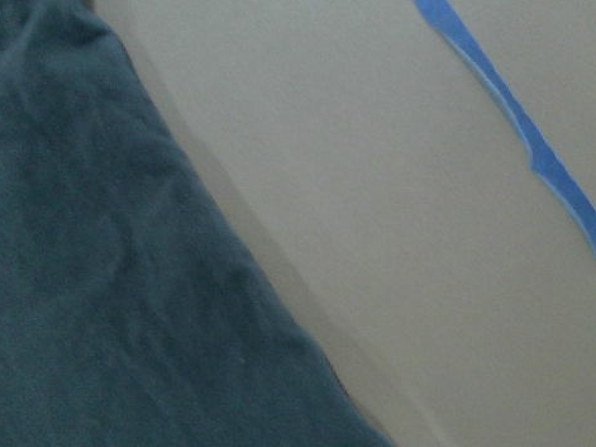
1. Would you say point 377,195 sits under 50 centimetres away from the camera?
Yes
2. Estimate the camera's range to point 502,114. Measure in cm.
Around 19.5 centimetres
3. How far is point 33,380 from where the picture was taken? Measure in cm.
Around 24.6 centimetres
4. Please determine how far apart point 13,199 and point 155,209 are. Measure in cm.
Around 6.8 centimetres
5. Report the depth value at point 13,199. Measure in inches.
Around 10.0 inches
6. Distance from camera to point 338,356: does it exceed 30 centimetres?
No
